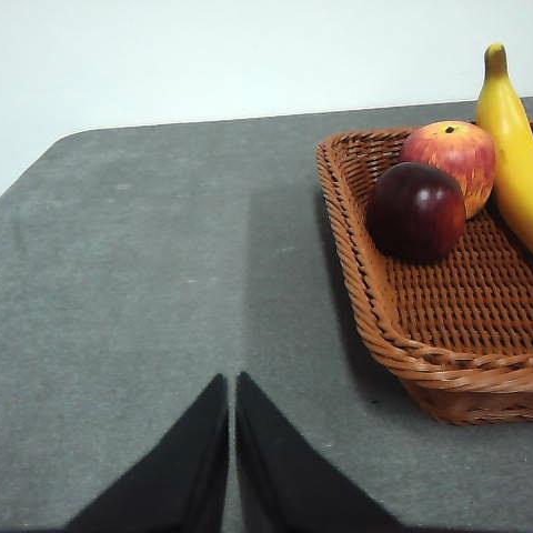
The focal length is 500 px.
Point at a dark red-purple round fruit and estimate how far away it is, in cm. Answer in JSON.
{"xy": [415, 212], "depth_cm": 32.3}
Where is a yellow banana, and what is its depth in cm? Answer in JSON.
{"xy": [526, 179], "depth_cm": 35.0}
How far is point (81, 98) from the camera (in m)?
0.694
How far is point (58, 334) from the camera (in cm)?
33.6
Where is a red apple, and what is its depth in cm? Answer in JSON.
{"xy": [456, 156], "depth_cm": 35.2}
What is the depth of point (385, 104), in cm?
68.9
